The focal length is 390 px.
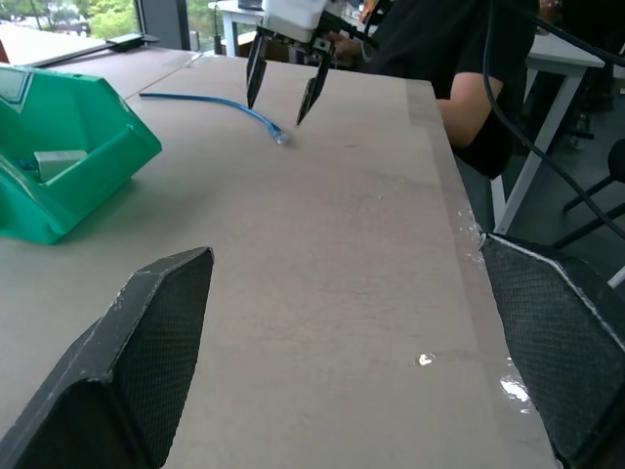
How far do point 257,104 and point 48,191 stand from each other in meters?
0.303

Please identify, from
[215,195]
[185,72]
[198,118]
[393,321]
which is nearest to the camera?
[393,321]

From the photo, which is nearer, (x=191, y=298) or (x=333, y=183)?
(x=191, y=298)

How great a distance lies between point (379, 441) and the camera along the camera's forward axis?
0.524ft

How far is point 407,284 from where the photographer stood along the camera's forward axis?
24.0cm

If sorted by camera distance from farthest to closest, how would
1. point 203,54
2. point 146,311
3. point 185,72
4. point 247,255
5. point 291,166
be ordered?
point 203,54 → point 185,72 → point 291,166 → point 247,255 → point 146,311

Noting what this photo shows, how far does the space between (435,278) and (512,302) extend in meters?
0.165

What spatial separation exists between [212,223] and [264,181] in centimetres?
7.3

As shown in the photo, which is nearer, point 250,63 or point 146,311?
point 146,311

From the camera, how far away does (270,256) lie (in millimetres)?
255

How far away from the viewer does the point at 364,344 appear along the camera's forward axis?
0.201 meters

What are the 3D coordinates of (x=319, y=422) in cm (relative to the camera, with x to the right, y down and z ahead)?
(0.2, 8.0, 16.5)

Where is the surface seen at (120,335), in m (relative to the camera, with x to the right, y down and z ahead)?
(-0.031, 0.016, 0.060)

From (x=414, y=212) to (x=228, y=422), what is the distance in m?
0.212

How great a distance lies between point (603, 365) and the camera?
60mm

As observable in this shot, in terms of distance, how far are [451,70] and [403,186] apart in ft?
1.597

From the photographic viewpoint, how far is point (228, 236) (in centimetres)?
26.9

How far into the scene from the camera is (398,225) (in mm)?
295

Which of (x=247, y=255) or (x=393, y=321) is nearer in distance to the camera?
(x=393, y=321)

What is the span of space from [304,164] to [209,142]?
3.99 inches

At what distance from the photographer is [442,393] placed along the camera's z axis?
180 mm

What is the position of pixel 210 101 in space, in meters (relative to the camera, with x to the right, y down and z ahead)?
(-0.129, -0.167, 0.477)

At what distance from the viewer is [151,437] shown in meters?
0.065
